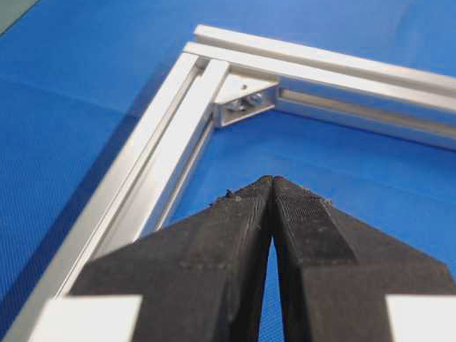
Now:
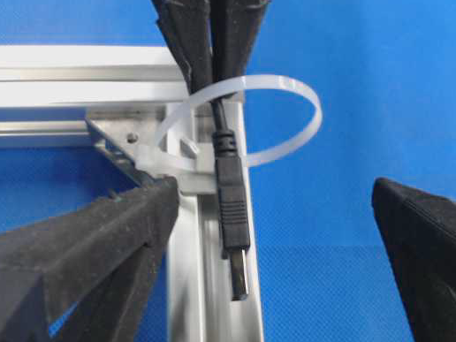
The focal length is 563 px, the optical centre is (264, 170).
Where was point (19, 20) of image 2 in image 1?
out of view
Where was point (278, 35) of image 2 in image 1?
out of view
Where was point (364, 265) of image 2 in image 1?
out of view
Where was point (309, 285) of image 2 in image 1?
out of view
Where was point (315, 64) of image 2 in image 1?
out of view
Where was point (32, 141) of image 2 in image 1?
out of view
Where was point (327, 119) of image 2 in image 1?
out of view
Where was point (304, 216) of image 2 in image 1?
out of view
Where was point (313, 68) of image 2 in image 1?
out of view
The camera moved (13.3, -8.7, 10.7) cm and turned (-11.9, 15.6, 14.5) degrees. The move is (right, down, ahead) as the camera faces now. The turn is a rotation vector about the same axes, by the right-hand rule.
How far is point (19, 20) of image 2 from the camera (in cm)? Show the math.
Match in image 1: out of view, so can't triangulate
Depth by eye ~ 26.1 cm
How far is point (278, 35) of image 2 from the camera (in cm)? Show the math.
Match in image 1: out of view, so can't triangulate
Depth by eye ~ 27.9 cm
